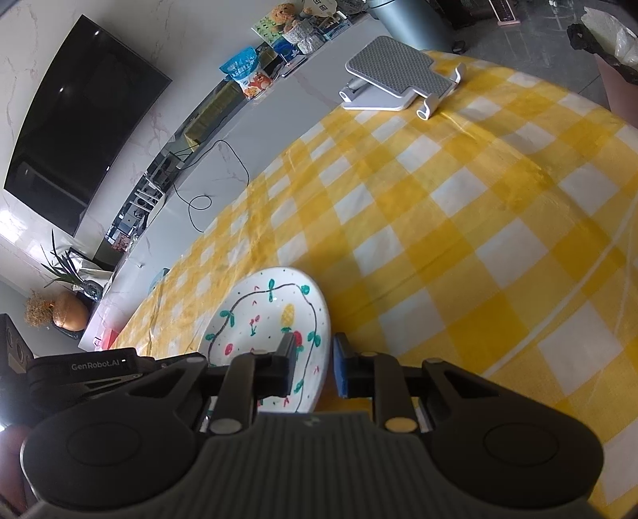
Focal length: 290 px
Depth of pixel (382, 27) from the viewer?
101.1 centimetres
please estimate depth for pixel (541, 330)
10.1 centimetres
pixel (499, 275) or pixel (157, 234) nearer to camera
Pixel (499, 275)
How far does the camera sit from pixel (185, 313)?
33.8 centimetres
